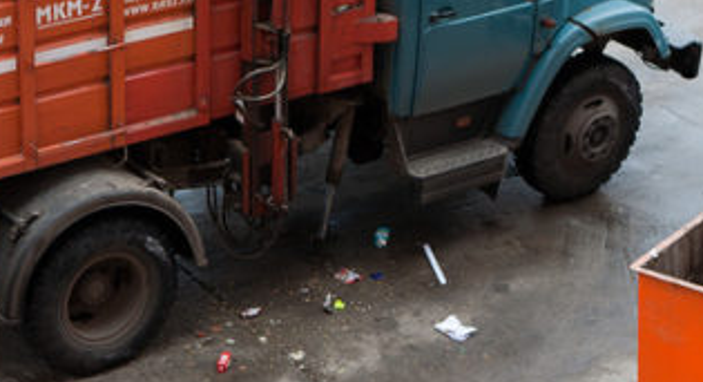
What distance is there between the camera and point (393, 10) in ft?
32.4

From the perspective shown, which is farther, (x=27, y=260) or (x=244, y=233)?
(x=244, y=233)

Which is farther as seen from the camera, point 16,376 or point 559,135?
point 559,135

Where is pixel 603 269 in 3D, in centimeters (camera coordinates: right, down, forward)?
(153, 47, 1068)

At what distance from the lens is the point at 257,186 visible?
32.4 ft

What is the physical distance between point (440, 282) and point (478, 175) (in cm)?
69

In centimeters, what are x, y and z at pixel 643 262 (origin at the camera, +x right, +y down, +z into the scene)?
(141, 34, 848)

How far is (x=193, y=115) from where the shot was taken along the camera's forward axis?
9449 mm

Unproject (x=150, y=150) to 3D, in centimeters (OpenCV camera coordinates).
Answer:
(-112, -22, 958)

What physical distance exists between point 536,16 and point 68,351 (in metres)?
3.52

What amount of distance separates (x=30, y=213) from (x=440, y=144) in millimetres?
2833

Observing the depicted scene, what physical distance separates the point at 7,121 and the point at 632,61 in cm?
611

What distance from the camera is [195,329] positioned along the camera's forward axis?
9.88m

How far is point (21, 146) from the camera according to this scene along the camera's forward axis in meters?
8.83

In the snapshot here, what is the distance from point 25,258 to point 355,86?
7.78 feet

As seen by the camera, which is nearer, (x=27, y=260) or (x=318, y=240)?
(x=27, y=260)

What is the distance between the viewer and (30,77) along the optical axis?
28.5ft

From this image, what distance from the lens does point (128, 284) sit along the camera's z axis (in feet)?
31.1

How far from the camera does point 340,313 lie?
33.1ft

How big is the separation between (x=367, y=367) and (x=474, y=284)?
3.86 ft

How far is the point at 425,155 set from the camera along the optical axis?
10529mm
